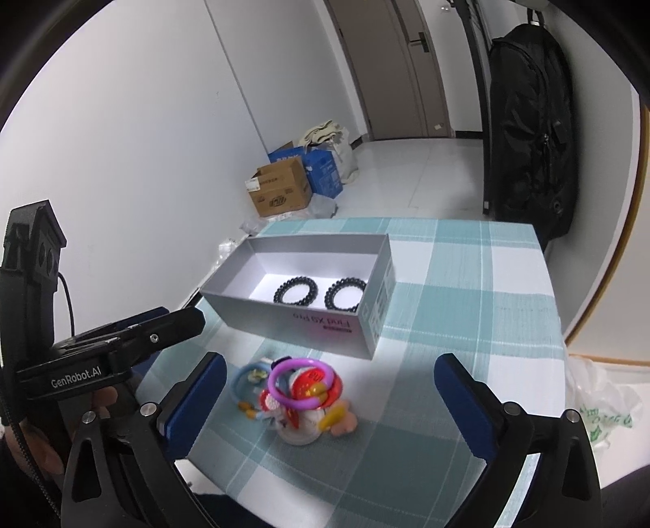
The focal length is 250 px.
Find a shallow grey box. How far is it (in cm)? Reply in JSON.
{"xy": [235, 277], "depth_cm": 28.9}
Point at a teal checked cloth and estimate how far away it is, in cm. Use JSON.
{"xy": [472, 294], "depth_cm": 21.6}
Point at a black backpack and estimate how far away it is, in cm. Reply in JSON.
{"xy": [533, 175], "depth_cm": 29.0}
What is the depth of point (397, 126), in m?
2.032
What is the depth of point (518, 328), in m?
0.171
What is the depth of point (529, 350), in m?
0.153
